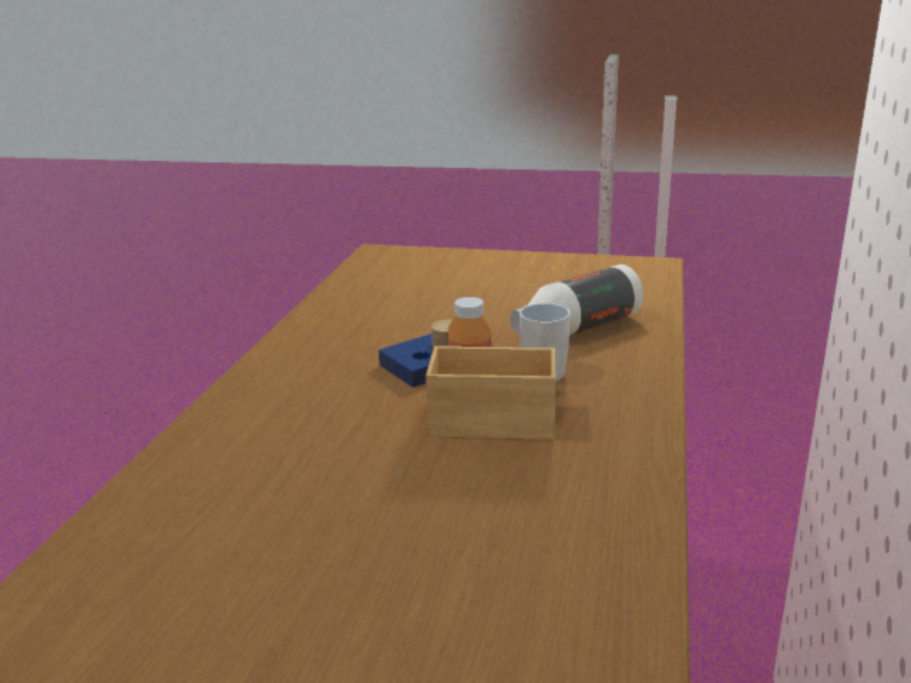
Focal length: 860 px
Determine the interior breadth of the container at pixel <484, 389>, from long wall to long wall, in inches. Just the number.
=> 2.4
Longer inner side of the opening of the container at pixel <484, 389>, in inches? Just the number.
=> 4.6
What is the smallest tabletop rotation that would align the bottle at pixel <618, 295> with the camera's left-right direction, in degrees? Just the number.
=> 34
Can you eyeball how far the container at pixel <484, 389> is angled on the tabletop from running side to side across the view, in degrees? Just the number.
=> 6
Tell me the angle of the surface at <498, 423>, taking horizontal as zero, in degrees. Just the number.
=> 90
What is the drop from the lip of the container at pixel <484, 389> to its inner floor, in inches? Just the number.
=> 2.5
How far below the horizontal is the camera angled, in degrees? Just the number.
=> 24
